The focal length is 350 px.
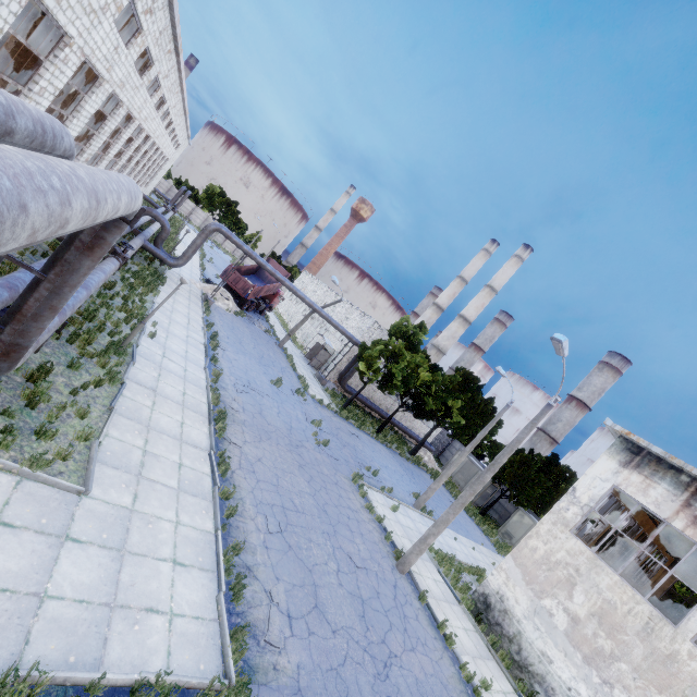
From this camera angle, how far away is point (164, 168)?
52.1 meters

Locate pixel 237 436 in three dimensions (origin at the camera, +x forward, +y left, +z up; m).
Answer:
(13.09, 4.15, -3.29)

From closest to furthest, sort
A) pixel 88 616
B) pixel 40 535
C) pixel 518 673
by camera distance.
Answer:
pixel 88 616, pixel 40 535, pixel 518 673

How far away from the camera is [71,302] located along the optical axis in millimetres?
9766

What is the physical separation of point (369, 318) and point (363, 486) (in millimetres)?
20697

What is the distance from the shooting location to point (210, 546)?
7.97 meters

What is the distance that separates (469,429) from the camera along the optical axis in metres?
33.4

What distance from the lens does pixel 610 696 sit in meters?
11.2

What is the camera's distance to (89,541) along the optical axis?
20.2 feet

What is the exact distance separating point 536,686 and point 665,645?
4496mm

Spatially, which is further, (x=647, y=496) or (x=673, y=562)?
(x=673, y=562)

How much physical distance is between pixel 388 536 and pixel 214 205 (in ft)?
267

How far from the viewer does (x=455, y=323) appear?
5409 centimetres

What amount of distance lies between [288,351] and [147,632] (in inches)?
1147

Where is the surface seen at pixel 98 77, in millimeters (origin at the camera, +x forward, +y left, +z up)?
(14195, 10181, 11024)

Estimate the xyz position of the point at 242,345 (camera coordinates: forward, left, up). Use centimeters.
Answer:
(2397, 730, 19)

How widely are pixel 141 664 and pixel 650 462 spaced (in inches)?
675

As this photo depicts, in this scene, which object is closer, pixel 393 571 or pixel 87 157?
pixel 393 571

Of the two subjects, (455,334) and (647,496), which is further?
(455,334)

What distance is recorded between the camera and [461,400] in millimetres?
30812

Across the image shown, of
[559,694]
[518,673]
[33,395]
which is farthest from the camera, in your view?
[518,673]

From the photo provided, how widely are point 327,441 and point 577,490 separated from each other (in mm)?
11683

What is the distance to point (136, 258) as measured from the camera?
75.7 ft
